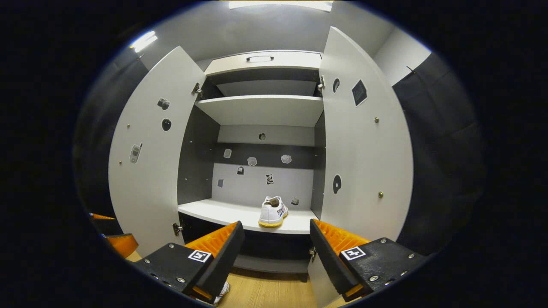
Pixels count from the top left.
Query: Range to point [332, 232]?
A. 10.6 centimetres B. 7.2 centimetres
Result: A. 10.6 centimetres
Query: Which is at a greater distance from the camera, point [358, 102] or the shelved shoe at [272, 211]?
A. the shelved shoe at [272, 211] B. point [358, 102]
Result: A. the shelved shoe at [272, 211]
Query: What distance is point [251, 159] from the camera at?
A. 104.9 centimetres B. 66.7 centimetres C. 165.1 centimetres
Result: B. 66.7 centimetres
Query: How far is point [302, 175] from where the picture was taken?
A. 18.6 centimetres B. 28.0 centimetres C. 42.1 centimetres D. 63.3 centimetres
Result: D. 63.3 centimetres
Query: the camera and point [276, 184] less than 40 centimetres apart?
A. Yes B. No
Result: B. No
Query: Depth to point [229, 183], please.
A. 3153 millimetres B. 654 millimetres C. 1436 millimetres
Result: B. 654 millimetres
